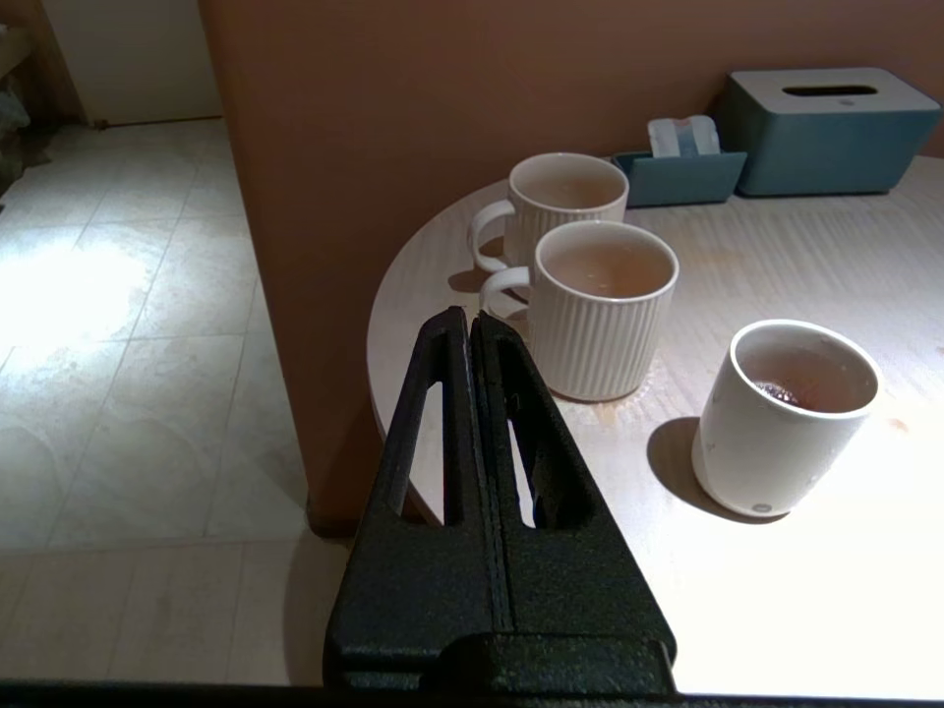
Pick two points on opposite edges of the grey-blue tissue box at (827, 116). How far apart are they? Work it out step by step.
Actual span ~ 13.4 cm
Opposite edges: (826, 68), (829, 192)
Span in pixels = sqrt((829 - 826)**2 + (192 - 68)**2) = 124 px
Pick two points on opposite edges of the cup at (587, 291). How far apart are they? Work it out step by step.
Actual span ~ 11.4 cm
Opposite edges: (542, 237), (649, 364)
Span in pixels = sqrt((649 - 542)**2 + (364 - 237)**2) = 166 px
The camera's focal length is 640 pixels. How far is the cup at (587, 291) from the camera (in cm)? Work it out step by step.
Distance from the camera = focal length * actual span / span in pixels = 640 * 11.4 / 166 = 44.0 cm
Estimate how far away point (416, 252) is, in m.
0.596
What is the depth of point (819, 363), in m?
0.367
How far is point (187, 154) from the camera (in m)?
2.354
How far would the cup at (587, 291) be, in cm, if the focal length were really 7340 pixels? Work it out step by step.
Distance from the camera = focal length * actual span / span in pixels = 7340 * 11.4 / 166 = 504.1 cm
